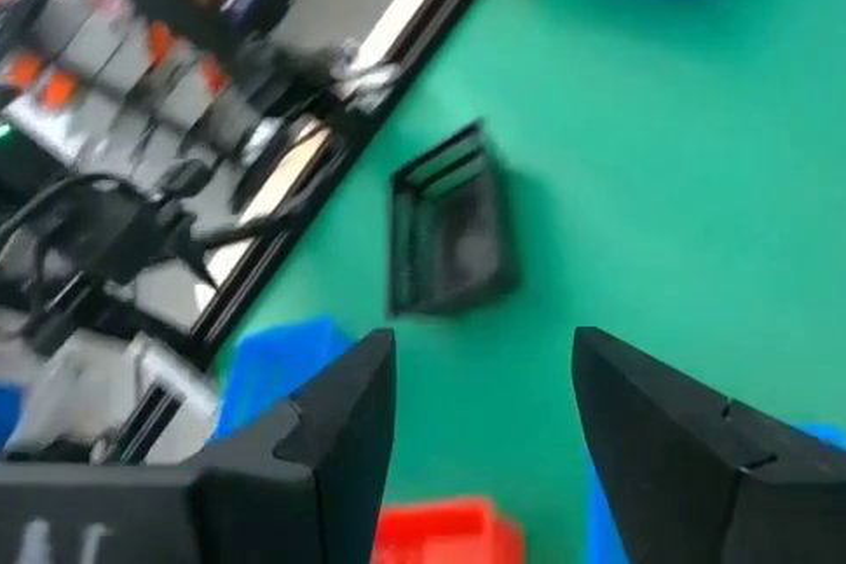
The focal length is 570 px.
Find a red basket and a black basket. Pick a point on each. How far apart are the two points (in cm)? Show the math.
Red basket: at (449, 531), depth ≈ 38.6 cm
Black basket: at (452, 255), depth ≈ 51.2 cm
Difference across the image ≈ 18.8 cm
Depth difference = 51.2 − 38.6 = 12.6 cm
Total distance = √(difference across the image² + depth difference²) = √(18.8² + 12.6²) = 22.6 cm
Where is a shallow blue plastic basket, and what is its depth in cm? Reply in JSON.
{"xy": [290, 351], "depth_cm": 58.5}
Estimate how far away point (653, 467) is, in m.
0.076
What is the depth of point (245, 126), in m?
2.919
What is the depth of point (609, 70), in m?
0.473
